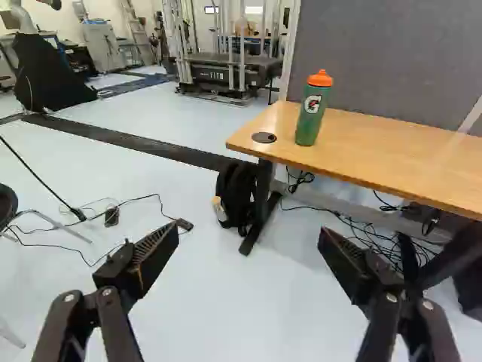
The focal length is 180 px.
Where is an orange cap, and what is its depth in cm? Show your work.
Pixel: (320, 79)
Opposite edges: (308, 78), (331, 78)
Apparent size = 331 - 308 = 23 px
True size ≈ 6.4 cm
Depth = focal length * true size / apparent size = 180 * 6.4 / 23 = 50.1 cm
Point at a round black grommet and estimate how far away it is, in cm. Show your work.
Pixel: (263, 137)
Opposite edges: (251, 138), (276, 138)
Apparent size = 276 - 251 = 25 px
True size ≈ 9.3 cm
Depth = focal length * true size / apparent size = 180 * 9.3 / 25 = 67.0 cm
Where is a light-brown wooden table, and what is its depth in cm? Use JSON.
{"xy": [376, 144], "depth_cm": 65.4}
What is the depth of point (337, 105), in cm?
96.6
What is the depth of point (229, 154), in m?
1.921
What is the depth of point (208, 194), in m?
1.469
